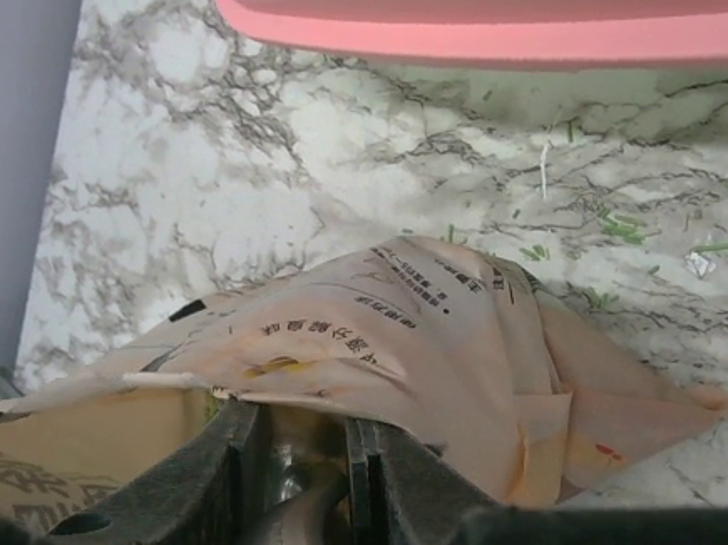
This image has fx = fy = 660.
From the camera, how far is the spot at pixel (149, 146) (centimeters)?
Approximately 53.5 cm
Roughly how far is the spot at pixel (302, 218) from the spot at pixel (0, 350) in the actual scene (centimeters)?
Approximately 48.1 cm
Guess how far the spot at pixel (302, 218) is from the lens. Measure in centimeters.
Approximately 40.9 cm
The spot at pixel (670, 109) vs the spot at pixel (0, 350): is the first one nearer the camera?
Yes
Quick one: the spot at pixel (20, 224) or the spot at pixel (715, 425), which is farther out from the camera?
The spot at pixel (20, 224)
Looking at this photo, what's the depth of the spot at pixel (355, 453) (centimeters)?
Approximately 10.1 cm
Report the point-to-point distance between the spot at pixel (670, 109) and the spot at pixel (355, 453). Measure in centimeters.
Approximately 23.2 cm
